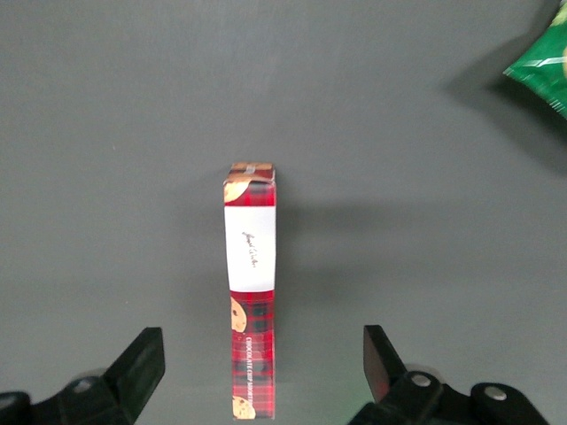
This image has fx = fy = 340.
Query: What lateral offset separates the red cookie box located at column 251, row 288 from the gripper's fingertips? Use centimeters.
Result: Left by 1.7 cm
Query: How far must you still advance to be level with the red cookie box? Use centimeters.
Result: Roughly 12.6 cm
